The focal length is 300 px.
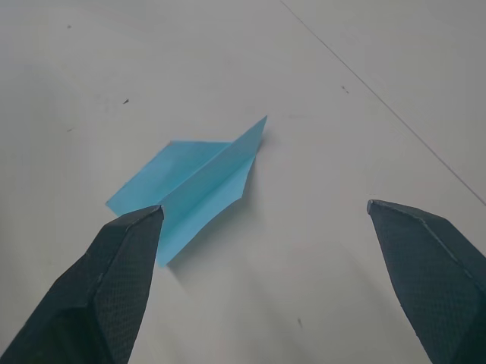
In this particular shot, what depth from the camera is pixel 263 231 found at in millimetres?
213

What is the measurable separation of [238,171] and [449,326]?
0.568 ft

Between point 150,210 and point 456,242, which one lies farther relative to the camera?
point 150,210

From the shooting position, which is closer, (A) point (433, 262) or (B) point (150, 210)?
(A) point (433, 262)

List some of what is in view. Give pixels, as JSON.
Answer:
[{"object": "airplane", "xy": [194, 190]}]

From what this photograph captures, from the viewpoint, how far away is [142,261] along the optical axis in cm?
8.1

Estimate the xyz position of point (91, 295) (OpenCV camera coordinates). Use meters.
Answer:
(-0.029, 0.022, 0.057)

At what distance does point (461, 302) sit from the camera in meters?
0.061

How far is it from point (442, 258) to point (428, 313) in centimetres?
1.5

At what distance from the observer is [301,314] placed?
0.183 meters

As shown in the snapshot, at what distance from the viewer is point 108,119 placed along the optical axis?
27.8 cm

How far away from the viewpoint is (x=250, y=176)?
237 mm

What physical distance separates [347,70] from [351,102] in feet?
0.148

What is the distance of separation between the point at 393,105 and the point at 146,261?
267 mm

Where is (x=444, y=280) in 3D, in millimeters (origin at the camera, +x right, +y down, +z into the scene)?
(45, 23, 66)

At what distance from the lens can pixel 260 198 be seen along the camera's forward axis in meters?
0.227

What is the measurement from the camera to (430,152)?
242 millimetres

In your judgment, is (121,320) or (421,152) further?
(421,152)
